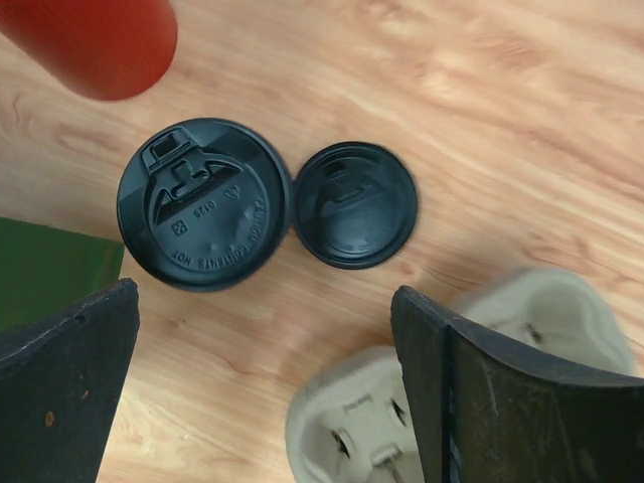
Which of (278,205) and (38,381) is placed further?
(278,205)

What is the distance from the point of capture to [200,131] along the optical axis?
20.4cm

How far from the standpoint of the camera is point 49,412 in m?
0.087

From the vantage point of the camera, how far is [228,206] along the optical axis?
0.681ft

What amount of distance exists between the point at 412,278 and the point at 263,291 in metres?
0.115

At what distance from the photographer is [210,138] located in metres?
0.205

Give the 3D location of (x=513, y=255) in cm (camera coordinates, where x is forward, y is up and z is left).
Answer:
(35.2, -1.1, -14.9)

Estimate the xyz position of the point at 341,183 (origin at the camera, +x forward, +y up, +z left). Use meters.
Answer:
(0.324, 0.043, -0.014)

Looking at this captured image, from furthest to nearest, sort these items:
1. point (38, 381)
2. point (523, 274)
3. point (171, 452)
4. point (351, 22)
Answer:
1. point (351, 22)
2. point (171, 452)
3. point (523, 274)
4. point (38, 381)

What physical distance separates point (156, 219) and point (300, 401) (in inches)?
5.34

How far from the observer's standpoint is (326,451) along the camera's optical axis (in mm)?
275

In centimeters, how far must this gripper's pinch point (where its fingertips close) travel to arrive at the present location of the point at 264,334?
18.6

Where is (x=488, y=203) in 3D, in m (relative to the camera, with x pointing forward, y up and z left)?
(0.351, 0.030, -0.130)

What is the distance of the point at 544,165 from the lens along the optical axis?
1.175ft

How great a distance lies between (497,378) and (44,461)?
0.301 feet

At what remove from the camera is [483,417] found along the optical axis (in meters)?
0.083

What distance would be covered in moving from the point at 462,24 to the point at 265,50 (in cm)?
16.0

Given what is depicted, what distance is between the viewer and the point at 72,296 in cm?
30.6

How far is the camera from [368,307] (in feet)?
1.101

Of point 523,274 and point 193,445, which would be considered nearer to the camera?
point 523,274

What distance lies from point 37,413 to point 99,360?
0.091ft

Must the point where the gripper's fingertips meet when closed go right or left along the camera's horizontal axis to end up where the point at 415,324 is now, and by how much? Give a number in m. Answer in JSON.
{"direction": "right", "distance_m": 0.046}

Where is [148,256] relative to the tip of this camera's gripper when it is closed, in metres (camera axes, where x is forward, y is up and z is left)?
(0.056, 0.010, 0.065)

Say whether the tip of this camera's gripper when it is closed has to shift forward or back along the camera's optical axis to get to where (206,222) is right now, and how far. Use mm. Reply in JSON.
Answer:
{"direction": "forward", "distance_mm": 59}

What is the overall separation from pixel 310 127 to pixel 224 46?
0.092 meters

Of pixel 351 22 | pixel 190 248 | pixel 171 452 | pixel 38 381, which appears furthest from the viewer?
pixel 351 22

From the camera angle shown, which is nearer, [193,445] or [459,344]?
[459,344]
